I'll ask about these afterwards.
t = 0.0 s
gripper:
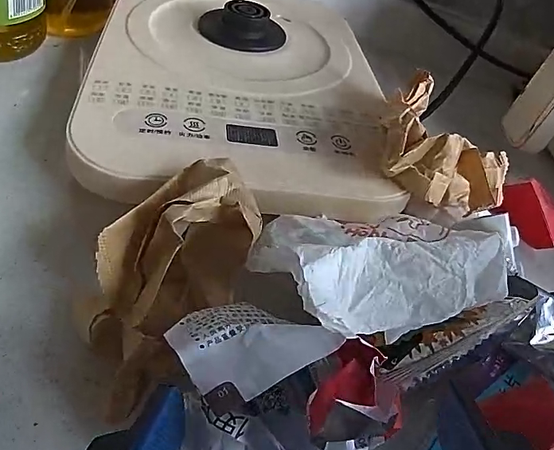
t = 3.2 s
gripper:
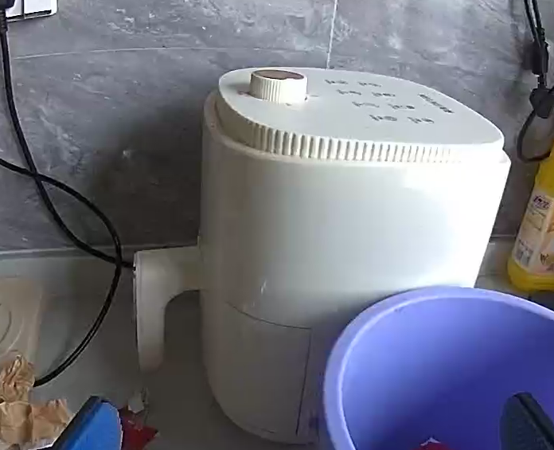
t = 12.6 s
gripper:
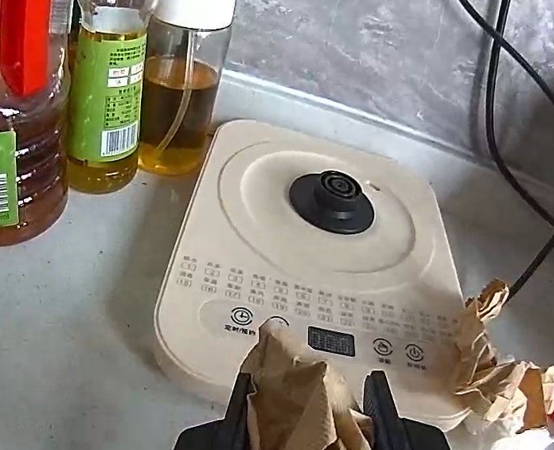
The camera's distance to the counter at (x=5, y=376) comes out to 195 mm.
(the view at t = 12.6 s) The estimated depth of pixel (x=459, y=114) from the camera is 364 mm.
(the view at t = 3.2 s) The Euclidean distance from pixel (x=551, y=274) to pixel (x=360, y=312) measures 389 mm.
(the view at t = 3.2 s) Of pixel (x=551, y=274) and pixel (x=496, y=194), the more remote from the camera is pixel (x=551, y=274).
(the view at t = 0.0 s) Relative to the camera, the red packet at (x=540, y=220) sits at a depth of 259 mm.
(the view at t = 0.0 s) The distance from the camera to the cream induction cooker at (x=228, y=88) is 248 mm.
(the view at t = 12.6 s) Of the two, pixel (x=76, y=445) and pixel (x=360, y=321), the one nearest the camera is pixel (x=76, y=445).
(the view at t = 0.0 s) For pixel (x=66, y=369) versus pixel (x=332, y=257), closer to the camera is pixel (x=332, y=257).
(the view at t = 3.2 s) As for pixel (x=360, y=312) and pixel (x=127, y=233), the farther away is pixel (x=127, y=233).
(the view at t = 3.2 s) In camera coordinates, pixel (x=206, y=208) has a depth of 346 mm.
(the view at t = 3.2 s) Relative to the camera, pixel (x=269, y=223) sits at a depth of 273 mm.
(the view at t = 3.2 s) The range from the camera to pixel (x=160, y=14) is 409 mm.
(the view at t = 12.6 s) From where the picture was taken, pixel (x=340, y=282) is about 261 mm away.
